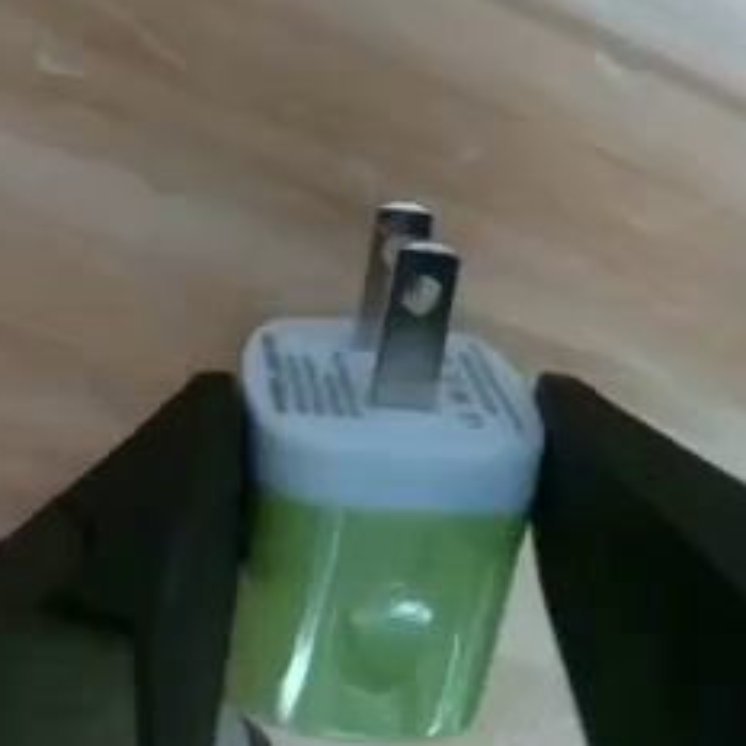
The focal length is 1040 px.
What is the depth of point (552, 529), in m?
0.093
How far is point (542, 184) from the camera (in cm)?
12.1
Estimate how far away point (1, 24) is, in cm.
10.4
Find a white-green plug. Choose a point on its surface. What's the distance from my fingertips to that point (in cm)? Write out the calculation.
Where the fingertips would meet: at (392, 419), depth ≈ 10.9 cm
White-green plug: at (379, 523), depth ≈ 9.3 cm
Forward = object depth − fingertip depth = 9.3 − 10.9 = -1.6 cm
Right of the fingertips ≈ -0.3 cm
Down from the fingertips ≈ 0.7 cm
Straight-line distance = √(forward² + right² + down²) = √((-1.6)² + (-0.3)² + 0.7²) = 1.8 cm
